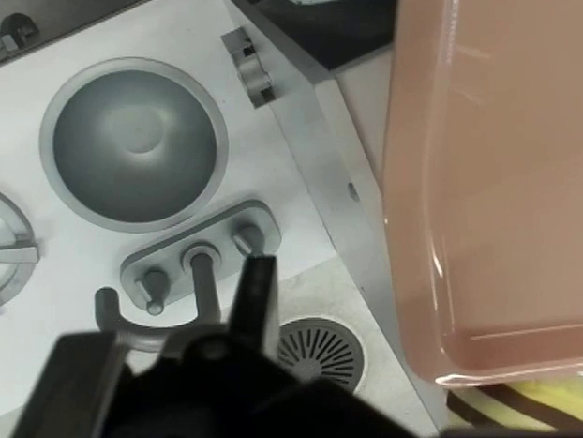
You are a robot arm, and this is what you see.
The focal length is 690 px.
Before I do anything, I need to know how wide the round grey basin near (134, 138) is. Somewhere near 15.9 cm.
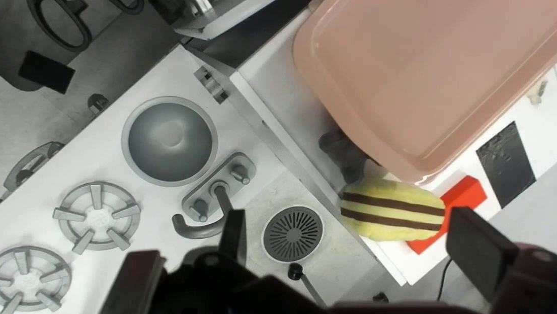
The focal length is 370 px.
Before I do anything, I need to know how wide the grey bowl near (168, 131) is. Somewhere near 15.8 cm.
